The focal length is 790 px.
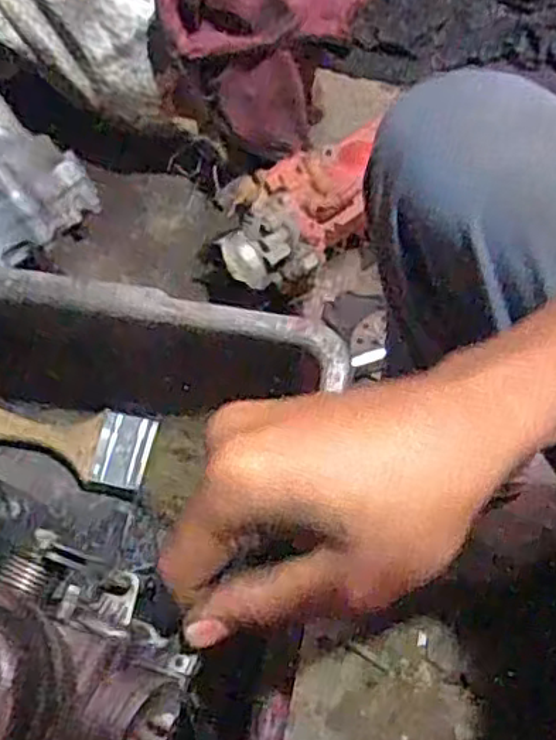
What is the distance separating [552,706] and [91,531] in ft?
1.666

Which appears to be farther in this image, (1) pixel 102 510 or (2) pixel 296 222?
(2) pixel 296 222

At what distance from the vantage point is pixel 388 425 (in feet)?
0.810

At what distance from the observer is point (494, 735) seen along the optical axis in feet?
2.376

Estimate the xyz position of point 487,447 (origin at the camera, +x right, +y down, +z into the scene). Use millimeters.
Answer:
(68, 26, 250)

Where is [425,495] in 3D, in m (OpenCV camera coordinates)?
(0.046, 0.039, 0.240)

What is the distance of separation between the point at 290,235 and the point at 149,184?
234mm

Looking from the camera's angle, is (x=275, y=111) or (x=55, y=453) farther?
(x=275, y=111)

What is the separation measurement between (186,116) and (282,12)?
0.165 m

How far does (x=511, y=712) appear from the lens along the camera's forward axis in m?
0.729

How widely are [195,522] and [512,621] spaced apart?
23.59 inches

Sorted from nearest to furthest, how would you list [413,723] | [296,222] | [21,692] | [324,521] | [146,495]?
[21,692]
[324,521]
[146,495]
[413,723]
[296,222]

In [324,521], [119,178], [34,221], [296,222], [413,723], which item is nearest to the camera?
[324,521]

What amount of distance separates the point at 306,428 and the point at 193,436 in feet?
0.735

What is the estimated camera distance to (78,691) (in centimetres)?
22.5

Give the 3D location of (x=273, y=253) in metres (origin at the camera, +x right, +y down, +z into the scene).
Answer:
(-0.002, -0.124, 0.869)

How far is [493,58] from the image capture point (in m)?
1.076

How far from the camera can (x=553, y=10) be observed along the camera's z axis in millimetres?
1054

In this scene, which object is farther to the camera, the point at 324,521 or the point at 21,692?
the point at 324,521

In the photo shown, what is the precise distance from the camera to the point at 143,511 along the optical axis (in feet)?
1.523

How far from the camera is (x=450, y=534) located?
243mm

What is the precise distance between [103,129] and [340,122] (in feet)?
1.016

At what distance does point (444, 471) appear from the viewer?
24.4 cm
